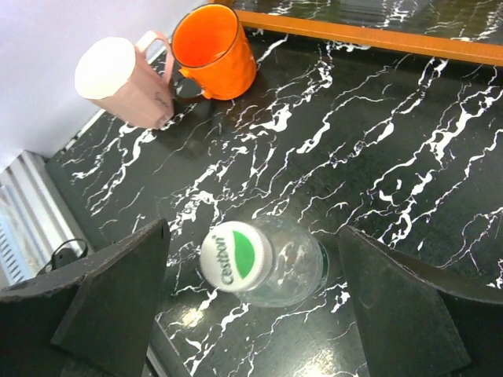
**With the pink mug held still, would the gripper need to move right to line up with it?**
no

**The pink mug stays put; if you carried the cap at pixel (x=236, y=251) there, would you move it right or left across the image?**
left

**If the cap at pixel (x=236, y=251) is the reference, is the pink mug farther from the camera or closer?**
farther

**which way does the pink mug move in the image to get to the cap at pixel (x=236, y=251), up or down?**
down

